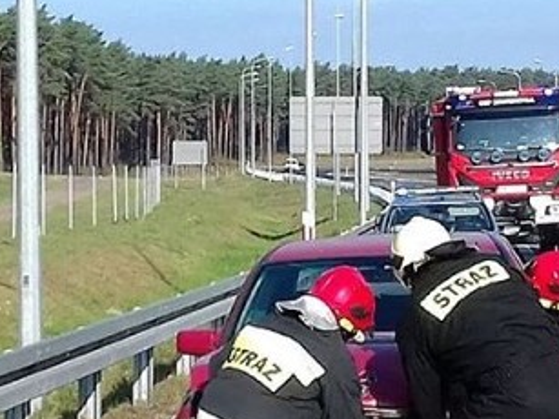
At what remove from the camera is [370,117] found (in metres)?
63.0

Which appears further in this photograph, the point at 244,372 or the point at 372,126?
the point at 372,126

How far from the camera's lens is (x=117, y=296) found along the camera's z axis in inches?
985

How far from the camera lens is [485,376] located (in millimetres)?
6478

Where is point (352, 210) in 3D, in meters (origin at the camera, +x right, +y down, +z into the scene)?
(2.17, 0.03, 54.46)

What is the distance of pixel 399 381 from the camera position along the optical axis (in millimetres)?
7401

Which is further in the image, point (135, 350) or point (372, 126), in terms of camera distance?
point (372, 126)

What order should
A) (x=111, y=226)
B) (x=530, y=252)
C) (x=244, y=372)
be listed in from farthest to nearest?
1. (x=111, y=226)
2. (x=530, y=252)
3. (x=244, y=372)

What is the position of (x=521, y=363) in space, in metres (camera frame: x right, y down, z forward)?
(0.87, 0.55, 6.47)

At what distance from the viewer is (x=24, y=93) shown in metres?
11.9

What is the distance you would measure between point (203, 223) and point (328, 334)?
3642 centimetres

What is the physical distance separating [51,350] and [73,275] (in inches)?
599

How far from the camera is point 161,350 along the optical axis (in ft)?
55.9

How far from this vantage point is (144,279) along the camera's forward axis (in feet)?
89.9

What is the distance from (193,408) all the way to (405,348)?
115cm

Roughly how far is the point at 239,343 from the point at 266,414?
320 mm

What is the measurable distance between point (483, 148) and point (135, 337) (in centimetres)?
2140

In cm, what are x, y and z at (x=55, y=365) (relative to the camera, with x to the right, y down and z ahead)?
(-129, 90, 1062)

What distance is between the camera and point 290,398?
661 cm

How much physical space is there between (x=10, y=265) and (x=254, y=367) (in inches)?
733

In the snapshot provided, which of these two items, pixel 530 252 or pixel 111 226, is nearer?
pixel 530 252

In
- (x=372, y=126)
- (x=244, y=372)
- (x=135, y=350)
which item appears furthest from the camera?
(x=372, y=126)

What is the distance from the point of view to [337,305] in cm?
673
